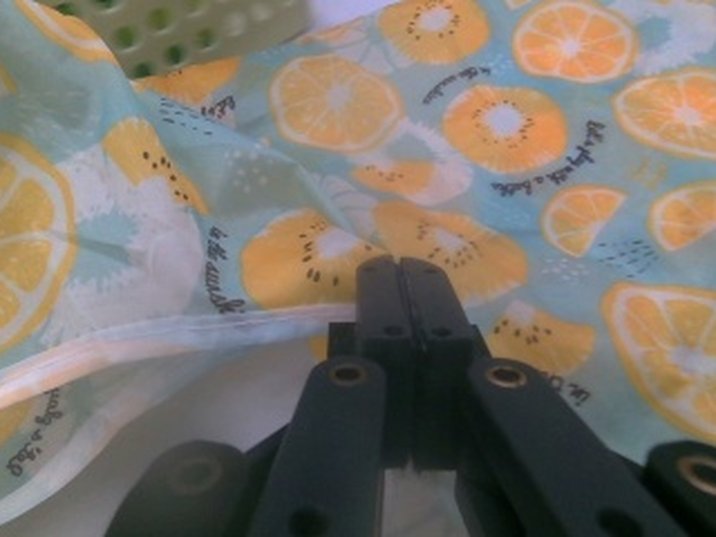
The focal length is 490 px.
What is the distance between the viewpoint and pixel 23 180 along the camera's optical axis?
0.427 ft

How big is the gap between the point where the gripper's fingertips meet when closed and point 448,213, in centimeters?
6.1

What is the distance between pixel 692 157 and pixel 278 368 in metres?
0.155

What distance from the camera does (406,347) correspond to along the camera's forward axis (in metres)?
0.079

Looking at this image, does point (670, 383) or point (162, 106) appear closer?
point (670, 383)

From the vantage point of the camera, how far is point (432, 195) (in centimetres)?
16.8

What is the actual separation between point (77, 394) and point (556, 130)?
0.172 metres

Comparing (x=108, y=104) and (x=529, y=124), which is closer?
(x=108, y=104)

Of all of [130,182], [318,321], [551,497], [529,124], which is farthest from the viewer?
[529,124]

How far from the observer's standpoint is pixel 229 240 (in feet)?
0.423

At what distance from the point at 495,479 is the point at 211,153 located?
11.4 centimetres

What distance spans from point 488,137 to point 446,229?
46 millimetres

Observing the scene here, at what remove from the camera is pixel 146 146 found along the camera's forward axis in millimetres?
132

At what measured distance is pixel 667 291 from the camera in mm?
129

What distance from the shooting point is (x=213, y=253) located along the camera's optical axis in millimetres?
124

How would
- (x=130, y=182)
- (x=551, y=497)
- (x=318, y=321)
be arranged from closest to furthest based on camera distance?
(x=551, y=497) < (x=318, y=321) < (x=130, y=182)

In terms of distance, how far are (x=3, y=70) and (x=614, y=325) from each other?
175mm

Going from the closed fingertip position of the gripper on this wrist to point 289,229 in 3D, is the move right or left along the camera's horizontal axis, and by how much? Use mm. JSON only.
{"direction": "left", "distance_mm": 26}

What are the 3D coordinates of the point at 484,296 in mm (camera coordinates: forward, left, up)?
(135, -35, -8)

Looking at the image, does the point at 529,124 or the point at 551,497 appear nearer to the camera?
the point at 551,497

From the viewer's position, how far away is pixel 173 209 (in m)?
0.127

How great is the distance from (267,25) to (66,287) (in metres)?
0.146

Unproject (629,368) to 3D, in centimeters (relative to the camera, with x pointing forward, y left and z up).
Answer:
(11.3, -6.3, -2.3)

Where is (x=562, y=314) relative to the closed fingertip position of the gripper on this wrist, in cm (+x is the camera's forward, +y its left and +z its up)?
(1.4, -4.6, -0.6)

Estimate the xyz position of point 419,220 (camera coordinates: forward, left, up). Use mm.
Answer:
(161, -20, 16)

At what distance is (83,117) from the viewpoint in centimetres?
13.7

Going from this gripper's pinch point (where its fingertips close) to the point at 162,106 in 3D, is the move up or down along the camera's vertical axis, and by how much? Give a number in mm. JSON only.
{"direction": "up", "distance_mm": 56}
